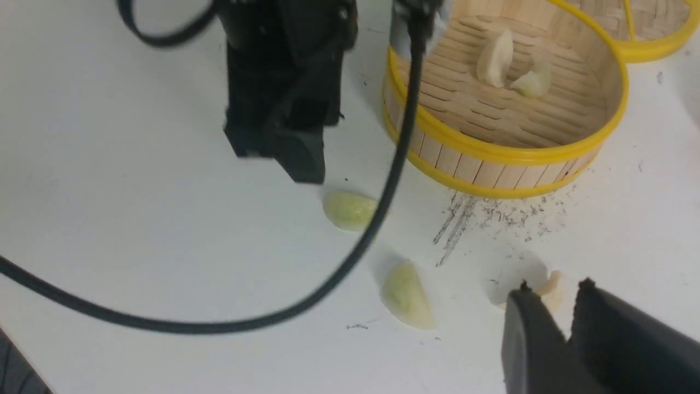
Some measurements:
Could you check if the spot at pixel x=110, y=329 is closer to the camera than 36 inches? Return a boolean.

True

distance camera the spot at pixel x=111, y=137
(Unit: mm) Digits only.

485

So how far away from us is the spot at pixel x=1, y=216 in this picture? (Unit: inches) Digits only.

17

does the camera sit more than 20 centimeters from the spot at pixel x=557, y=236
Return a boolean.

True

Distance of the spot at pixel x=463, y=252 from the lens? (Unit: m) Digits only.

0.43

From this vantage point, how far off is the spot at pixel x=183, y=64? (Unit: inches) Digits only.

21

